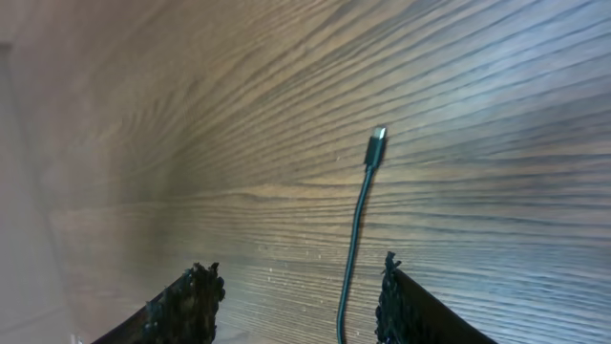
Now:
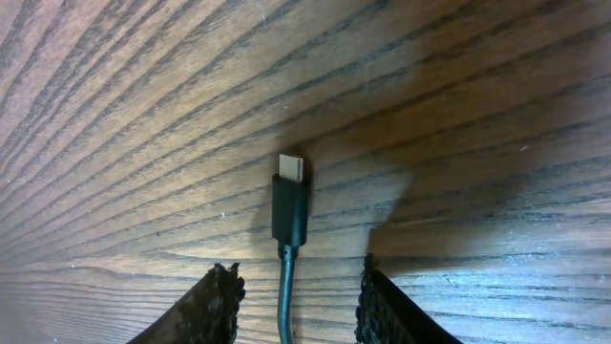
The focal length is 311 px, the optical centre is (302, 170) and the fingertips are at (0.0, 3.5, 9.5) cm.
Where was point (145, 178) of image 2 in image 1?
[302, 138]
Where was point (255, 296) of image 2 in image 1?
[341, 208]
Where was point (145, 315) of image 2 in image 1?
[264, 229]
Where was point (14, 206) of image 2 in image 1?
[212, 153]
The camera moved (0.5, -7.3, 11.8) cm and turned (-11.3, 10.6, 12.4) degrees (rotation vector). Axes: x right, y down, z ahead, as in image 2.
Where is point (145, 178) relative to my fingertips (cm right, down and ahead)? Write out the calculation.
Same point in image 1: (302, 138)
Lens distortion: small
Corrected for the turn = (302, 138) rotated by (11.3, -10.6, -12.4) degrees = (229, 80)
Disparity in y = 80 - 178 = -98 px
Pixels from centre = 80 - 170 = -90 px
Depth = (focal length · move down - pixels from centre · move ahead) / disparity = (311 · (-7.3) - (-90) · 11.8) / (-98) = (-2270.3 - (-1062)) / (-98) = -1208.3 / (-98) = 12.3 cm
Right of the camera = (x - centre x) · depth / focal length = (145 - 302) · 12.3 / 311 = -6.2 cm
Down from the camera = (y - centre y) · depth / focal length = (178 - 170) · 12.3 / 311 = 0.3 cm
Offset = (right, down, depth) - fingertips = (-6.2, 0.3, 12.3) - (0.0, 3.5, 9.5) = (-6.2, -3.2, 2.8) cm
Would closing now pinch that exact spot? no
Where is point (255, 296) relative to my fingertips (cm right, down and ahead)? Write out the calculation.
Same point in image 1: (341, 208)
Lens distortion: small
Corrected for the turn = (341, 208) rotated by (11.3, -10.6, -12.4) degrees = (284, 144)
Disparity in y = 144 - 296 = -152 px
Pixels from centre = 144 - 170 = -26 px
Depth = (focal length · move down - pixels from centre · move ahead) / disparity = (311 · (-7.3) - (-26) · 11.8) / (-152) = (-2270.3 - (-306.8)) / (-152) = -1963.5 / (-152) = 12.9 cm
Right of the camera = (x - centre x) · depth / focal length = (255 - 302) · 12.9 / 311 = -1.9 cm
Down from the camera = (y - centre y) · depth / focal length = (296 - 170) · 12.9 / 311 = 5.2 cm
Offset = (right, down, depth) - fingertips = (-1.9, 5.2, 12.9) - (0.0, 3.5, 9.5) = (-1.9, 1.7, 3.4) cm
Would closing now pinch that exact spot? no
